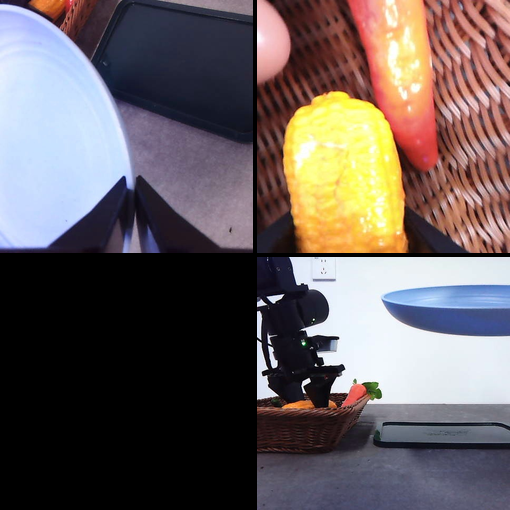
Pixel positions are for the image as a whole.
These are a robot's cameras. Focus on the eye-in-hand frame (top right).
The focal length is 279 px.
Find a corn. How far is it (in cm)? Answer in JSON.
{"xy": [343, 198], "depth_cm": 8.8}
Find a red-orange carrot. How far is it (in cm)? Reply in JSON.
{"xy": [399, 74], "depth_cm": 11.8}
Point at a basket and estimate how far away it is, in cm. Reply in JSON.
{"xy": [476, 155], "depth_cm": 13.0}
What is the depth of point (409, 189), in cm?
14.8
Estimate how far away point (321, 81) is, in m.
0.148
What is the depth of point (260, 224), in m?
0.145
